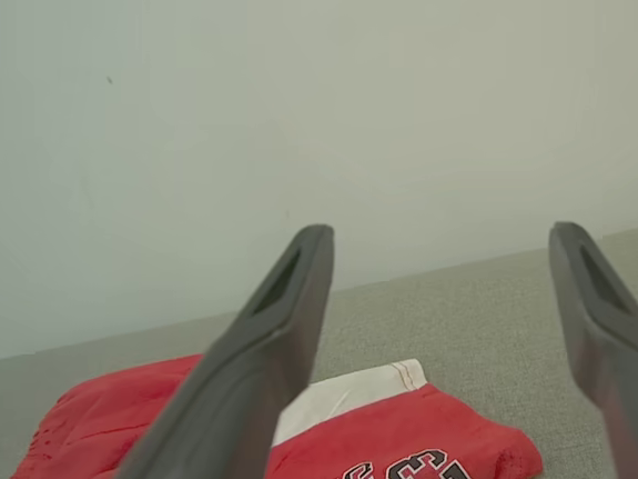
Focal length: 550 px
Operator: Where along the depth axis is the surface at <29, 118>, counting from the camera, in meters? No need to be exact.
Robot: approx. 0.73 m
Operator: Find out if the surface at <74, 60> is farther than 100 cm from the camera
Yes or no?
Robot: no
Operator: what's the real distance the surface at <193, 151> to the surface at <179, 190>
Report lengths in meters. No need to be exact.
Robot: approx. 0.06 m
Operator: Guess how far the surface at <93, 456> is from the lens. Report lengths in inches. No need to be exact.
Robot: approx. 14 in
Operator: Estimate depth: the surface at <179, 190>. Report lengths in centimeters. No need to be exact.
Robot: approx. 73 cm
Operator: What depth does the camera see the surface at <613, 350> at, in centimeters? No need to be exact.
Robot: approx. 7 cm
